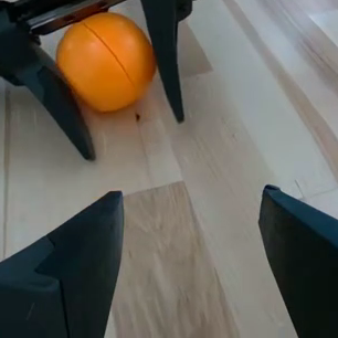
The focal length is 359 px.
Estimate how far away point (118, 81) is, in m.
0.18
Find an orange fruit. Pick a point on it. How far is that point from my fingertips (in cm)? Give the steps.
Where the fingertips would meet: pixel (188, 205), depth: about 11.0 cm
Orange fruit: pixel (106, 60), depth: about 17.9 cm
Ahead = object depth - fingertip depth = 17.9 - 11.0 = 6.9 cm
Right of the fingertips: about -3.5 cm
Down from the fingertips: about -6.1 cm
Distance = sqrt(ahead^2 + right^2 + down^2) = sqrt(6.9^2 + (-3.5)^2 + (-6.1)^2) = 9.9 cm
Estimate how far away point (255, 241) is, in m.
0.17
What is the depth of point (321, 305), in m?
0.07
